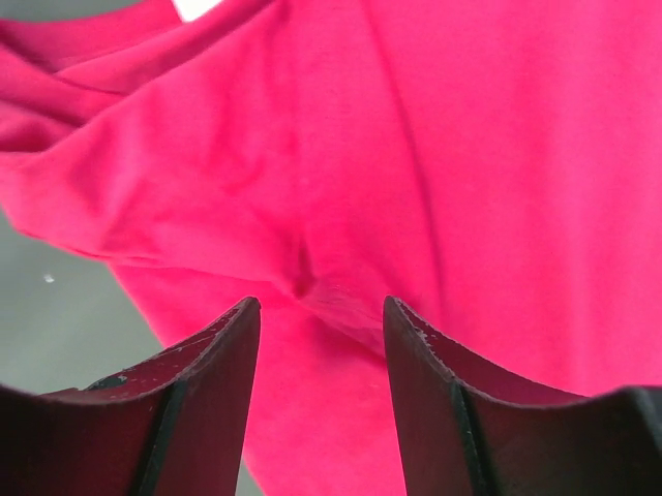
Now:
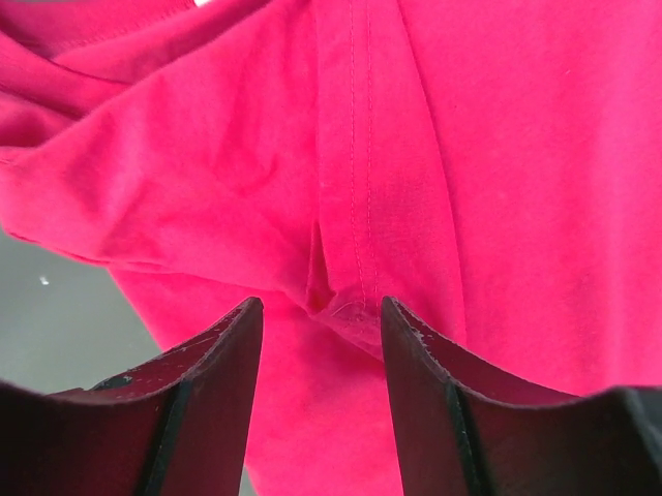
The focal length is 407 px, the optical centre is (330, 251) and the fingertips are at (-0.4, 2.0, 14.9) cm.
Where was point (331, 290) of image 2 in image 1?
[314, 277]
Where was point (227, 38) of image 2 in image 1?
[214, 51]
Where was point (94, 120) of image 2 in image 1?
[94, 127]
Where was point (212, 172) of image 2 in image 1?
[203, 172]
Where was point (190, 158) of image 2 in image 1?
[183, 160]
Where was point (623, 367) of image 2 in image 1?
[587, 344]
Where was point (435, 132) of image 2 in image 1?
[407, 131]
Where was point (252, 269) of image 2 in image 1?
[242, 261]
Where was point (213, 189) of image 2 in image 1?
[204, 188]
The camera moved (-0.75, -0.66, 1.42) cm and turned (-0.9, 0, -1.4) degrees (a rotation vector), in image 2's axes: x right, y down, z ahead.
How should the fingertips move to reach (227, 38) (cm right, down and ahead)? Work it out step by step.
Match in image 1: (214, 51)
Lens distortion: small
Corrected for the turn = (214, 51) rotated by (0.9, 0, 1.4) degrees = (218, 40)
Parallax in x = 218 − 227 = -9 px, too small to triangulate
Depth by eye ≈ 15.1 cm
Right of the camera = (x − centre x) × depth / focal length = (227 − 330) × 15.1 / 407 = -3.8 cm
Down from the camera = (y − centre y) × depth / focal length = (38 − 251) × 15.1 / 407 = -7.9 cm
From the fingertips = (right, down, depth) − fingertips = (-3.8, -7.9, 15.1) − (-0.4, 2.0, 14.9) = (-3.4, -9.9, 0.2) cm
Is that point where the fingertips would close? no
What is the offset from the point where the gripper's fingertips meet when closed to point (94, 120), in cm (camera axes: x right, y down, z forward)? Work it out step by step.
Match in image 1: (94, 127)
Lens distortion: small
Corrected for the turn = (94, 127) rotated by (0.9, 0, 1.4) degrees = (96, 114)
Parallax in y = 114 − 120 = -6 px, too small to triangulate
Depth by eye ≈ 13.4 cm
Right of the camera ≈ -7.9 cm
Down from the camera ≈ -4.4 cm
From the fingertips = (right, down, depth) − fingertips = (-7.9, -4.4, 13.4) − (-0.4, 2.0, 14.9) = (-7.5, -6.4, -1.5) cm
Is that point where the fingertips would close? no
